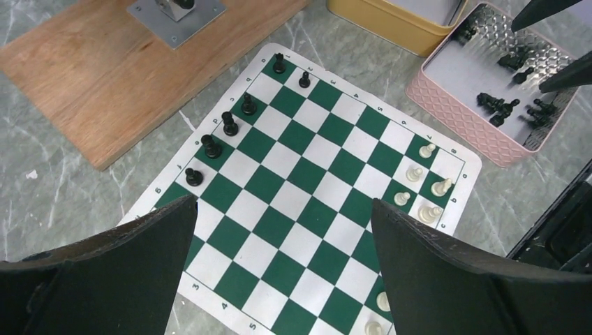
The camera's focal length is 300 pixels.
Question: In the camera's view, which way, right or left, should the black pawn at [231, 127] be pushed to move it away from the gripper?
Answer: left

Question: To grab the black chessmen at [212, 148], should the operator jog the gripper to the left or right, as seen in the camera image?
Answer: left

